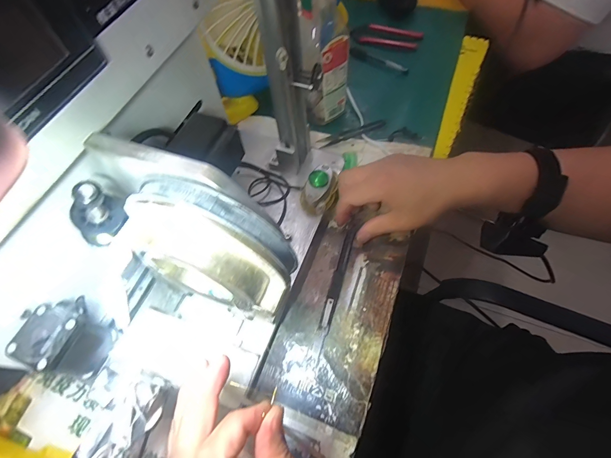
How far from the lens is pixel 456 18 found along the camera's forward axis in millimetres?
569

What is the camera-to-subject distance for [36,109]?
18.6 cm

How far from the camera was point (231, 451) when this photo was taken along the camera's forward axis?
174 millimetres

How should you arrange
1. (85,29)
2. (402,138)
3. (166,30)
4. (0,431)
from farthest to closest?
(402,138) > (0,431) > (166,30) > (85,29)

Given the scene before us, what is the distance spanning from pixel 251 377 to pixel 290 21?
31.9 cm

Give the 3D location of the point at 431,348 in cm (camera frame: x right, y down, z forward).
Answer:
(20.4, 19.5, 52.8)

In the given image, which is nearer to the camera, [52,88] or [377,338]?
[52,88]

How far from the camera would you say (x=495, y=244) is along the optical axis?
0.344 meters

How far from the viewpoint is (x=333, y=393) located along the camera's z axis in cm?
31.2

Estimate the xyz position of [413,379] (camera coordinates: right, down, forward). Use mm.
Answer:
(172, 239, 517)

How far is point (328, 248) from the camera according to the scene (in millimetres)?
388

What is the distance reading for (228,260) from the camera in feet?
0.627

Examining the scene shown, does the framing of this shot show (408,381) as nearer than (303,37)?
No

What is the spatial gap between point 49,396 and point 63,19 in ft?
1.131

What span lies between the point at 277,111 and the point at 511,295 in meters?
0.426

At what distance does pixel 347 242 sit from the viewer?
38.3 cm

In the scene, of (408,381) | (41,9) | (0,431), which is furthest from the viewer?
(408,381)

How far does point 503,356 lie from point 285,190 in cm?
42.4

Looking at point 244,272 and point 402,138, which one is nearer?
point 244,272

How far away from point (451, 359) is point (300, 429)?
323 millimetres

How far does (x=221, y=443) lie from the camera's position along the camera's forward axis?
0.571 feet

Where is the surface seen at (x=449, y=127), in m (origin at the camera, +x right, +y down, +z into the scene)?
(0.198, -0.140, 0.447)

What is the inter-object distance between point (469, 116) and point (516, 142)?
6.71 inches
